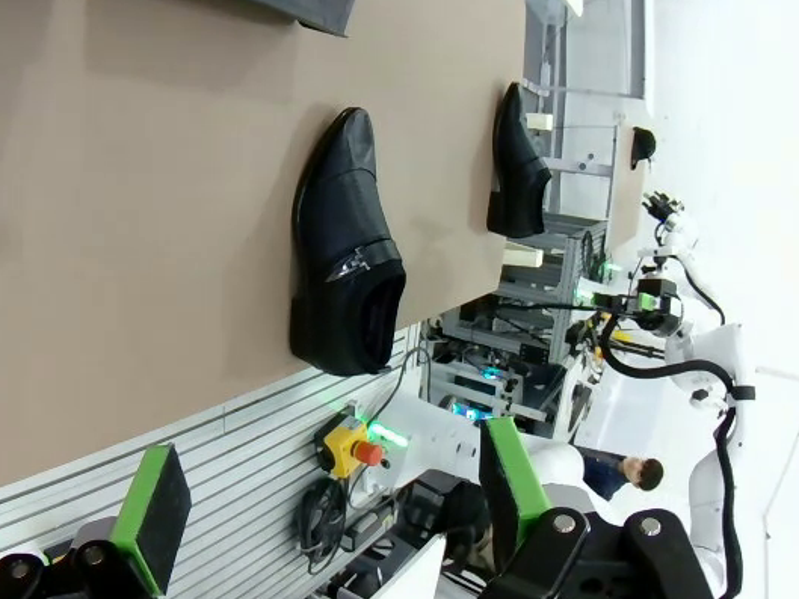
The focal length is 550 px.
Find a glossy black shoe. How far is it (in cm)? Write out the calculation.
Pixel: (349, 263)
Opposite edges: (346, 375), (353, 109)
Apparent size = √((353 − 346)² + (375 − 109)²) = 266 px
True size ≈ 26.5 cm
Depth = focal length × true size / apparent size = 550 × 26.5 / 266 = 54.8 cm
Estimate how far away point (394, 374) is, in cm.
107.3
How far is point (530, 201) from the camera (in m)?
0.894
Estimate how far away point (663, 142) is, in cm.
334.9
